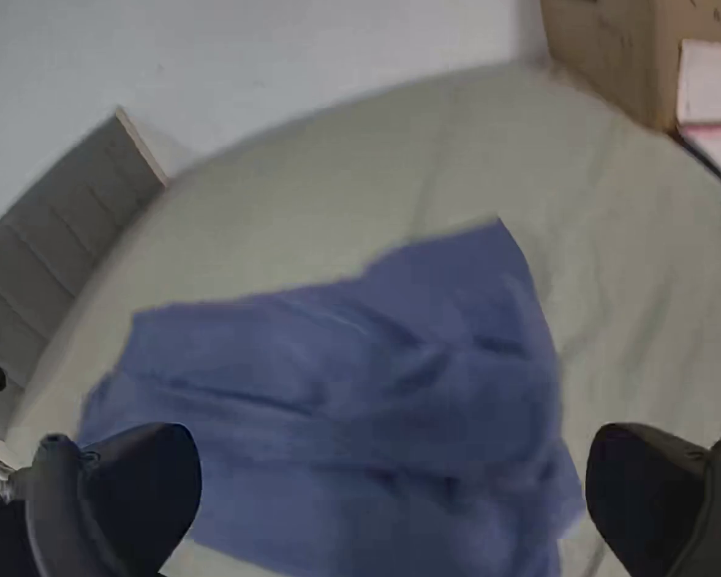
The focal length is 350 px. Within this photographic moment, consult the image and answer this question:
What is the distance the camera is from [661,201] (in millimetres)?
314

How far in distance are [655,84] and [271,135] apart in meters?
1.043

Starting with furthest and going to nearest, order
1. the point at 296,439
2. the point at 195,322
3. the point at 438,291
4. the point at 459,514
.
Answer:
the point at 195,322 → the point at 438,291 → the point at 296,439 → the point at 459,514

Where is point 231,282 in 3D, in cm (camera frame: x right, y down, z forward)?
(-20.4, -0.8, 52.9)

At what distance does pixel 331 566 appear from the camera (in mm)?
219

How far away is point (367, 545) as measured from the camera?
0.222 metres

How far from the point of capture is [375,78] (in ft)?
3.128

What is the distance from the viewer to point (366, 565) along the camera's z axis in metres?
0.211

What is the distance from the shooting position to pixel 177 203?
961 millimetres

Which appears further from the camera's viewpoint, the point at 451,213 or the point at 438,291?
the point at 451,213

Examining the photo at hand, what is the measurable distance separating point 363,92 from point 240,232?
671mm

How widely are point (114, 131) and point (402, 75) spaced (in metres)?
1.085

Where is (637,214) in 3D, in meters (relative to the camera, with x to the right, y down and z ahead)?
(0.330, -0.085, 0.319)

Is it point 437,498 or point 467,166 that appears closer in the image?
point 437,498

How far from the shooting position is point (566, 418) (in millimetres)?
233

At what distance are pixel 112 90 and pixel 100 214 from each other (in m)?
0.529

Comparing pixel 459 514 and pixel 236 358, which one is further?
pixel 236 358

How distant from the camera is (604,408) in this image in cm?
22.3

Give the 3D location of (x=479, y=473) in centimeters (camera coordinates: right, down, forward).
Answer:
(8.6, 14.1, 22.9)

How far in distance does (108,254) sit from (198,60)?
71.6cm

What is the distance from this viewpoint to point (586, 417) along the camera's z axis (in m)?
0.226

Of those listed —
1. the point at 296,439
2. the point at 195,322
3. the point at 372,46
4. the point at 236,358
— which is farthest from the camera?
the point at 372,46

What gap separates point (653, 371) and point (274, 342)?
0.391m
